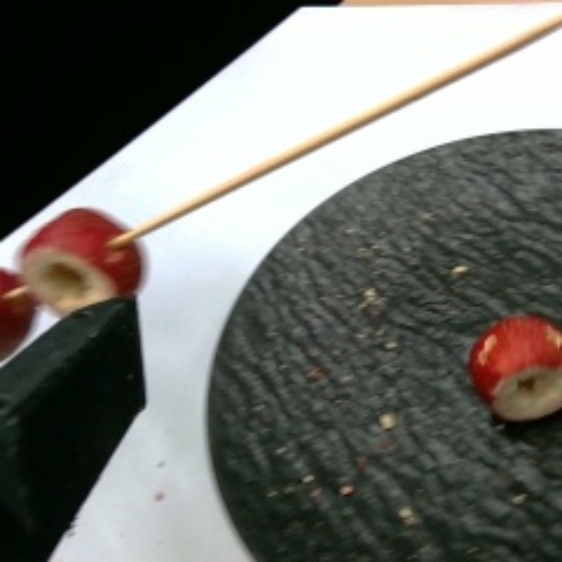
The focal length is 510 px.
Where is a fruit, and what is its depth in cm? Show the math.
Pixel: (521, 357)
Edges: (501, 322), (546, 412)
Span in pixels = sqrt((546 - 501)**2 + (412 - 322)**2) = 101 px
True span ~ 3.0 cm
Depth = focal length * true span / span in pixels = 510 * 3.0 / 101 = 15.1 cm
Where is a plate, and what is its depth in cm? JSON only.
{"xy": [525, 221], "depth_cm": 20.9}
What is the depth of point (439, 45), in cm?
37.1
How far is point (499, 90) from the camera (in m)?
0.30
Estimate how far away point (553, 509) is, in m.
0.14
